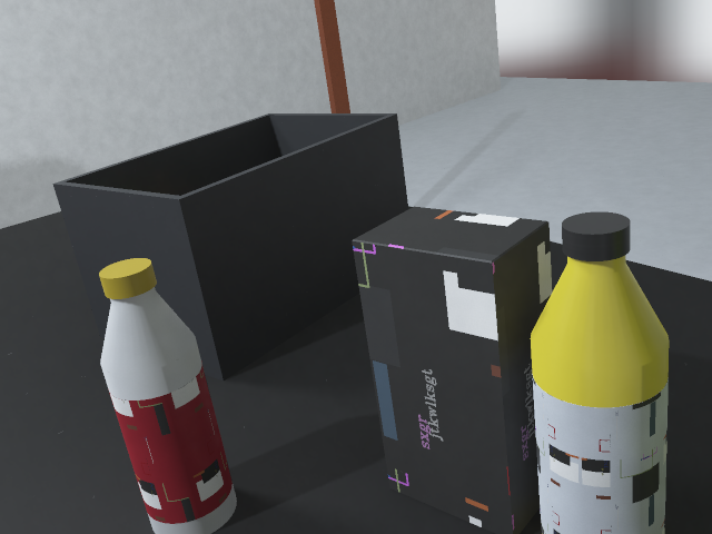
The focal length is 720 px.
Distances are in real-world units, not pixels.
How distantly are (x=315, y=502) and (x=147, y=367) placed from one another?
14.9 centimetres

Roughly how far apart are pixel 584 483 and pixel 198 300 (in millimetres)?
371

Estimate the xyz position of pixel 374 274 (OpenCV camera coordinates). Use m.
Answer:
(0.010, 0.004, 0.410)

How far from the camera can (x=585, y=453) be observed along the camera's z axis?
34.5cm

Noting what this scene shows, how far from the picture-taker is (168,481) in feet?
1.446

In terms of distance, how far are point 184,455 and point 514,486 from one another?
0.645 feet

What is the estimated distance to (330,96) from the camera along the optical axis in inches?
97.53

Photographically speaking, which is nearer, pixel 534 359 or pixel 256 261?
pixel 534 359

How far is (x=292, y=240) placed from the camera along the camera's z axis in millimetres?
685

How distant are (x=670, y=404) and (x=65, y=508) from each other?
1.433 feet

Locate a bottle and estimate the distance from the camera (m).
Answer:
[164,405], 0.423 m

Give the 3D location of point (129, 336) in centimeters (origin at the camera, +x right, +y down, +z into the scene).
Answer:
(-13.0, 4.0, 41.3)

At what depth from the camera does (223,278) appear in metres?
0.626

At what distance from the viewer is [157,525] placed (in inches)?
18.15

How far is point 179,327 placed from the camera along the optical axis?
431 millimetres

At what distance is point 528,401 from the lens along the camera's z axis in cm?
40.7

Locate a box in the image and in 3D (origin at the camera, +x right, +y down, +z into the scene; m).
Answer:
[457,357], at (0.055, 0.049, 0.392)

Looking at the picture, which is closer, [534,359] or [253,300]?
[534,359]

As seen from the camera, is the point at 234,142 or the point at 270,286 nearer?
the point at 270,286
